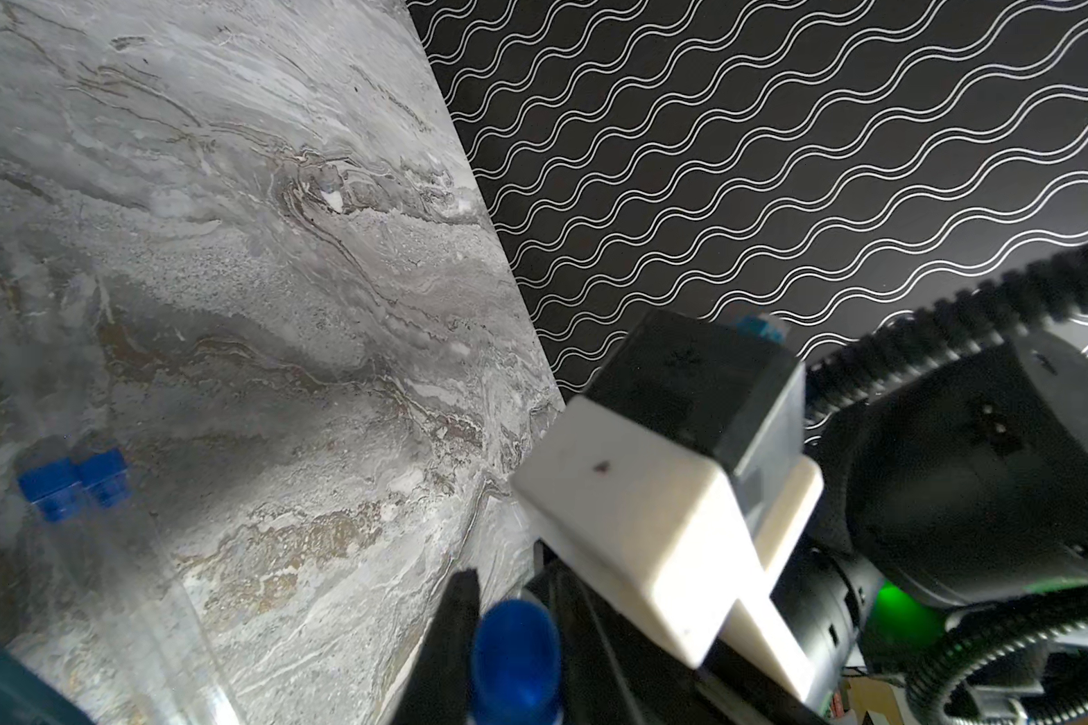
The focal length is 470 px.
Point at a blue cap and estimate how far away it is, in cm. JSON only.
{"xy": [514, 654], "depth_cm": 7.0}
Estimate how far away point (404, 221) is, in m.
0.45
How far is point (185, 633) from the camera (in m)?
0.21
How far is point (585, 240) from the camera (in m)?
0.66
